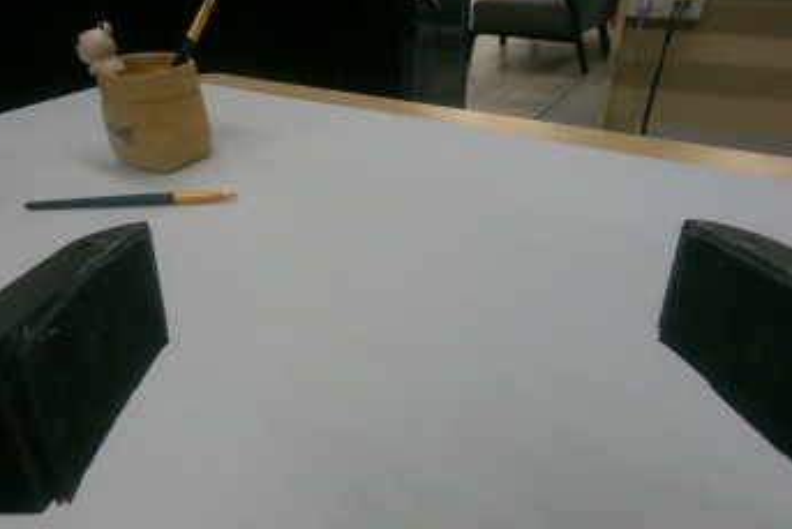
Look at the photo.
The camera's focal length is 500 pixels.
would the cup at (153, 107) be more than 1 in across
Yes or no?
yes
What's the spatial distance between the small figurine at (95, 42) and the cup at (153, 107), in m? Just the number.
0.062
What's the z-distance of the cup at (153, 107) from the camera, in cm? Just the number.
36.7
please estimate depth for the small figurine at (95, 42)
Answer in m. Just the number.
0.363
